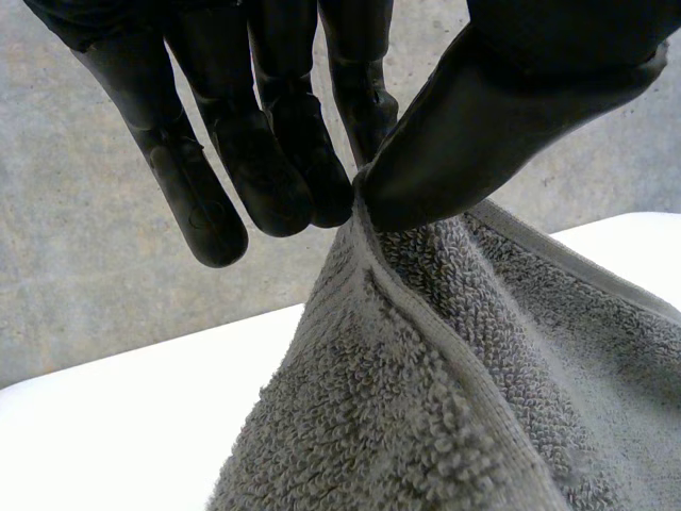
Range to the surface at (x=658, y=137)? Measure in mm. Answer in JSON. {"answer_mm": 888}
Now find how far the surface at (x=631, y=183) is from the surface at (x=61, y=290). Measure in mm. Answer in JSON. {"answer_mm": 1078}
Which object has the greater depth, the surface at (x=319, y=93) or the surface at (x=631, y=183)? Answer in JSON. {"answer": "surface at (x=631, y=183)"}
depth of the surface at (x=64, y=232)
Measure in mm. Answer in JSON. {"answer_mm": 561}
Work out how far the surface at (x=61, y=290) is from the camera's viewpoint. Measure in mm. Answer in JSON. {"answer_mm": 572}
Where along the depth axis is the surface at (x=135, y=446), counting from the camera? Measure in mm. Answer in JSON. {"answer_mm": 388}
